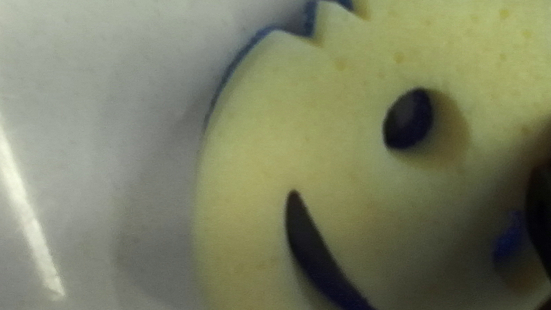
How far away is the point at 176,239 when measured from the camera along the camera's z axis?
0.19 m

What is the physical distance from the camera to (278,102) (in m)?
0.15

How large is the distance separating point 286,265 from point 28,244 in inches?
2.72

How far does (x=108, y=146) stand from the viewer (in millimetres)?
180

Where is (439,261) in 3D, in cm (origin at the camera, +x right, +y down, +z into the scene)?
(3.4, 2.2, 15.4)

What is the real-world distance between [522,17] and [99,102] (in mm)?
96

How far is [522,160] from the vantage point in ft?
0.49

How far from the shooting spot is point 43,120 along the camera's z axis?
0.18m

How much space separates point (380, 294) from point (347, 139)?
0.111 ft

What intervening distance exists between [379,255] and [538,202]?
0.109 ft

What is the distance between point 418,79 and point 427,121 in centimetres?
1.8

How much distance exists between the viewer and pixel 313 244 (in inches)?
6.08

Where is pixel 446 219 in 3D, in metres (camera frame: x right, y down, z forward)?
(0.035, 0.013, 0.152)

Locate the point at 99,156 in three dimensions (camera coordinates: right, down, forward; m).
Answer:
(-0.042, 0.000, 0.180)

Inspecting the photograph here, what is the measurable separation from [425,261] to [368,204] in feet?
0.06

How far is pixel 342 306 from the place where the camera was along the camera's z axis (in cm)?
15.9

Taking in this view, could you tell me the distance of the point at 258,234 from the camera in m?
0.15

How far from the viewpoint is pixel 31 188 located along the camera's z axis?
0.18 meters
